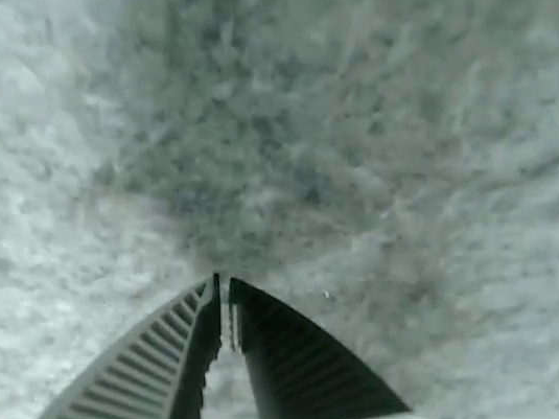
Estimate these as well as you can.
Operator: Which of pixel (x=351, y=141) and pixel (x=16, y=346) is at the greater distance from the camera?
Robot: Pixel (x=16, y=346), it's more distant.
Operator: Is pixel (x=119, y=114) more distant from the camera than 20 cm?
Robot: no
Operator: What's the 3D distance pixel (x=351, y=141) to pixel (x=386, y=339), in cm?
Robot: I get 7.6 cm.
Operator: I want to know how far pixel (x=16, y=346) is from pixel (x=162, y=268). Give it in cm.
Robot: It's about 5.9 cm.
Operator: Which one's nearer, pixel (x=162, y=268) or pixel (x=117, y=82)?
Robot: Pixel (x=117, y=82) is the nearer one.
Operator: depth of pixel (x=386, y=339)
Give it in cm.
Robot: That's 15.5 cm.
